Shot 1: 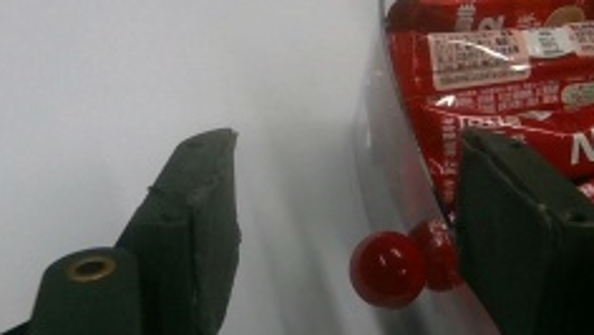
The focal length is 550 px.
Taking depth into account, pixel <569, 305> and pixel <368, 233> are 9.5 cm apart.
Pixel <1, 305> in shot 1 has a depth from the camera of 13.0 cm.
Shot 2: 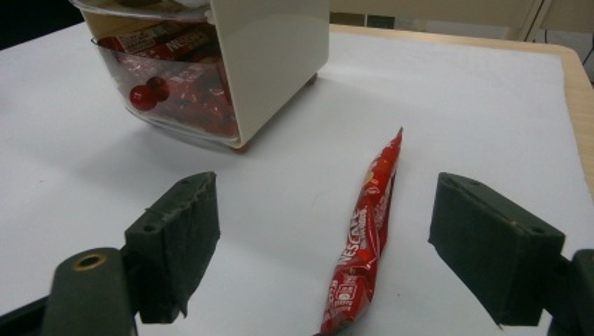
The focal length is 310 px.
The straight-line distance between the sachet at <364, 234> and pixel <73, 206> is 19.9 cm.
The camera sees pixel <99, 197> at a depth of 21.6 cm.
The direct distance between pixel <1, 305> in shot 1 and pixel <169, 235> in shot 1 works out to 8.4 cm.
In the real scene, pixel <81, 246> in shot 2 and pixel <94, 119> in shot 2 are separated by 15.8 cm, point to point.
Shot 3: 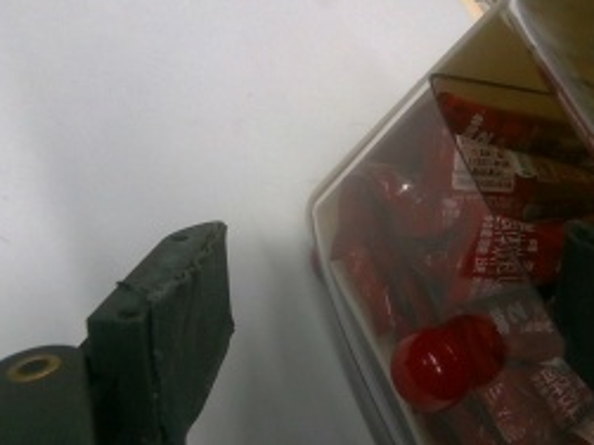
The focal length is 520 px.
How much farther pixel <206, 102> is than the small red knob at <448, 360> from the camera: 8.9 cm.
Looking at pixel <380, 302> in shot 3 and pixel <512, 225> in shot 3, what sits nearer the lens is pixel <512, 225> in shot 3.
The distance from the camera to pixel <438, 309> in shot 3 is 12.4 cm.
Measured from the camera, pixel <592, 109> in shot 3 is 9.2 cm away.
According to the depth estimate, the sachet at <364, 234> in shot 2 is 16.7 cm from the camera.
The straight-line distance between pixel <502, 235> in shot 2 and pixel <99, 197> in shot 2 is 23.9 cm.
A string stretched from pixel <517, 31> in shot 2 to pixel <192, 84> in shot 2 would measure 168.2 cm.
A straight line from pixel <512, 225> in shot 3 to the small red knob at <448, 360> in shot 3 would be 3.4 cm long.
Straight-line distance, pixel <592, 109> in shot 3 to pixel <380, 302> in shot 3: 7.1 cm.
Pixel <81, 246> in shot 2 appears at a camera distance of 18.7 cm.
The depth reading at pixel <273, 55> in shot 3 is 23.4 cm.
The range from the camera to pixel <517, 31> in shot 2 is 136.5 cm.
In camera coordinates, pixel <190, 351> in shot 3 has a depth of 8.1 cm.
